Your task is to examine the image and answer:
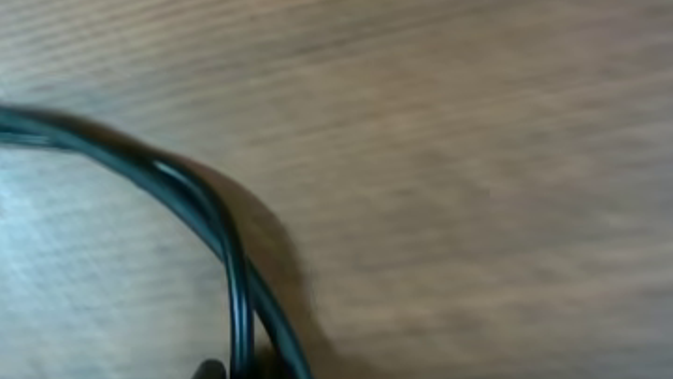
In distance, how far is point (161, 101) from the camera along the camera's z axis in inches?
3.99

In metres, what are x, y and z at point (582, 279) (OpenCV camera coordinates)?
(0.036, 0.013, 0.097)

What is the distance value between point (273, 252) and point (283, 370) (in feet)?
0.066

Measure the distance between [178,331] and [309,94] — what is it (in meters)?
0.046

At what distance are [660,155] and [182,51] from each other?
76mm

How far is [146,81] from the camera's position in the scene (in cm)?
10.2

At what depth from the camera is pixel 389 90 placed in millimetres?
99

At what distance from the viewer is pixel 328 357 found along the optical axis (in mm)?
99

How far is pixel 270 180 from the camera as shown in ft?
0.329

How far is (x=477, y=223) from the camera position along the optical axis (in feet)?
0.322

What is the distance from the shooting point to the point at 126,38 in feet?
0.334

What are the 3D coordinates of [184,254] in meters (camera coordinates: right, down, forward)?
(-0.026, 0.011, 0.101)

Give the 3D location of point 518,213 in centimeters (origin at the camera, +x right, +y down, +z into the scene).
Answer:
(2.7, 0.4, 9.8)

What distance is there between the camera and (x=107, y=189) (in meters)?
0.102

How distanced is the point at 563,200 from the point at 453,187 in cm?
1.6

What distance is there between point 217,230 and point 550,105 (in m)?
0.055

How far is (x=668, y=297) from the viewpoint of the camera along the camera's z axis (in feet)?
0.317

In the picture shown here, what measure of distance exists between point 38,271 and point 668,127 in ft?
0.342
